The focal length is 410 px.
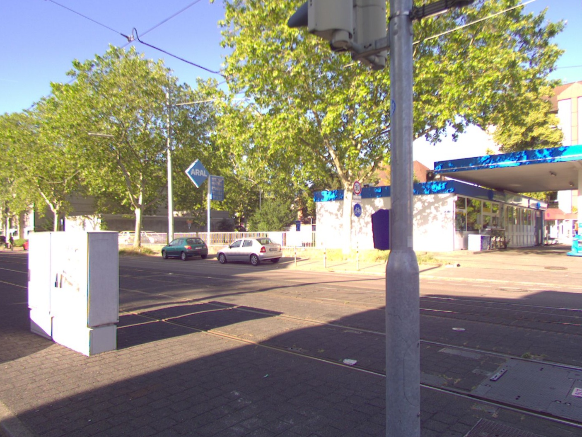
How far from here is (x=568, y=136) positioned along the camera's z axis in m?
50.1

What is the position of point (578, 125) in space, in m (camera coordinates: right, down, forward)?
(34.37, -10.76, 49.62)

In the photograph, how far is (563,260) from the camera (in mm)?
18644

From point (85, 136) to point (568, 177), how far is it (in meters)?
31.4

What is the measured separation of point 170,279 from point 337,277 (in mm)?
5662

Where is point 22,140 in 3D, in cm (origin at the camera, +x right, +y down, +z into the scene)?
(-2542, -711, 3925)

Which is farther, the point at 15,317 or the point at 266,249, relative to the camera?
the point at 266,249

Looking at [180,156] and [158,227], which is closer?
[180,156]

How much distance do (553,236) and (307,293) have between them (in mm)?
50952

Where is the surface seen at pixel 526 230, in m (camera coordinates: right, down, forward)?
(20.38, 1.00, 35.69)

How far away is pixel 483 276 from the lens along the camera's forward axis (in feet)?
47.6

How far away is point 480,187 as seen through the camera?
26.1m

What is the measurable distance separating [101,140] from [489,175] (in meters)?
25.6

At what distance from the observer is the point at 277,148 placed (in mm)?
19484

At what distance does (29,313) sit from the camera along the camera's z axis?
24.2 feet

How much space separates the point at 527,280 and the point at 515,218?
2284cm

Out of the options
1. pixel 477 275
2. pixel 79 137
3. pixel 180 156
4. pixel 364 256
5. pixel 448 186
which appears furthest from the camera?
pixel 180 156

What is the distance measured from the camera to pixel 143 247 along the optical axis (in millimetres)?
36811

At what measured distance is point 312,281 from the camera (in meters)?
12.7

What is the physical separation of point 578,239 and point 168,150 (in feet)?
135

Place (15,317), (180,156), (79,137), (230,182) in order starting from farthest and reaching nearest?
(230,182) → (180,156) → (79,137) → (15,317)

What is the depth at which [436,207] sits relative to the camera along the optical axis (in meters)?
23.3

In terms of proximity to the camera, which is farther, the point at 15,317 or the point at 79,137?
the point at 79,137
